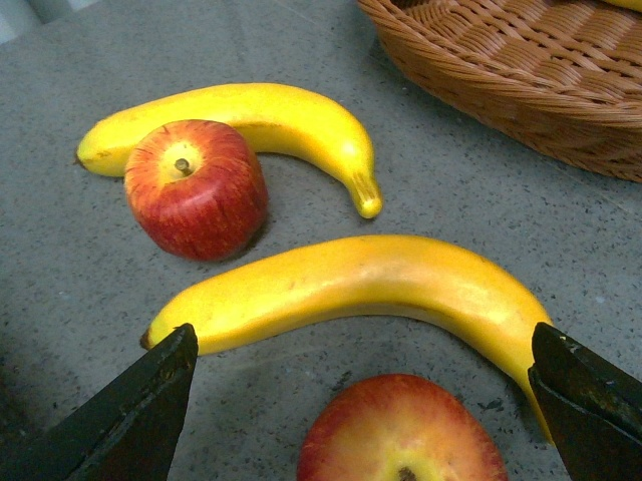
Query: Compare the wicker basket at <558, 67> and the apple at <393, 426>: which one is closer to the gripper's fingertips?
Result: The apple
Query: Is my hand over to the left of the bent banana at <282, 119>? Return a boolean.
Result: False
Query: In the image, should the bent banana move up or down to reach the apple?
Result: Down
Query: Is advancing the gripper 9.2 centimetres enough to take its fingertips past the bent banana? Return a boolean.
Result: False
